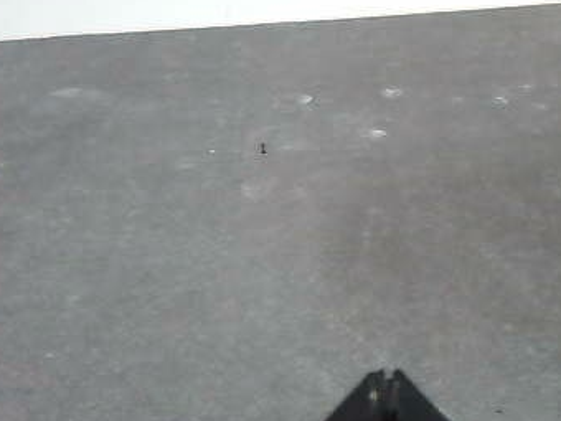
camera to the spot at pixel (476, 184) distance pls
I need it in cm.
approximately 42.5 centimetres
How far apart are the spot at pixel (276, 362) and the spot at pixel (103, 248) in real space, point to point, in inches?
approximately 5.4 inches
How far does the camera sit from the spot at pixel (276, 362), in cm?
approximately 31.3 centimetres
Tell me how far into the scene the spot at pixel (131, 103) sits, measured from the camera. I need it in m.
approximately 0.588 metres
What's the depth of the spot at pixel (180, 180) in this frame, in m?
approximately 0.466 metres
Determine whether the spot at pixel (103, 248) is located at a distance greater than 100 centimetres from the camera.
no
